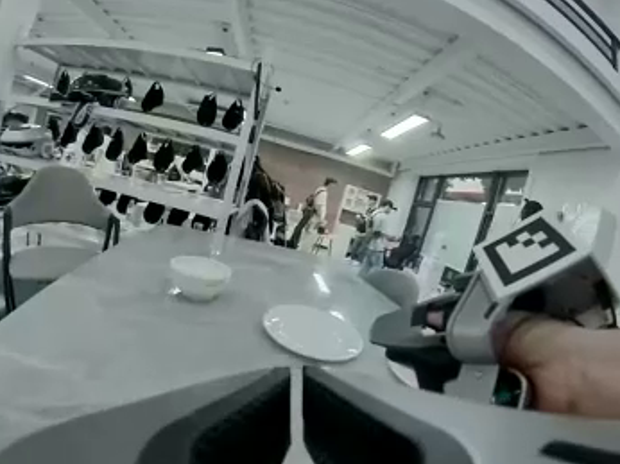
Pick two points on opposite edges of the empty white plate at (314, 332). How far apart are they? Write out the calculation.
Real size ≈ 15.5 cm
Opposite edges: (262, 325), (363, 343)
Apparent size = √((363 − 262)² + (343 − 325)²) = 103 px
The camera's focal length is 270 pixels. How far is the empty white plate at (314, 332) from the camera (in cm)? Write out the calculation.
Distance = focal length × real size / apparent size = 270 × 15.5 / 103 = 40.6 cm
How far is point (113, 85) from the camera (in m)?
1.414
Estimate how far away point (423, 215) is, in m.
4.793
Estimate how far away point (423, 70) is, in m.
2.355
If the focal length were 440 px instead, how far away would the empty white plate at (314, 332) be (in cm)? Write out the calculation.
Distance = focal length × real size / apparent size = 440 × 15.5 / 103 = 66.2 cm
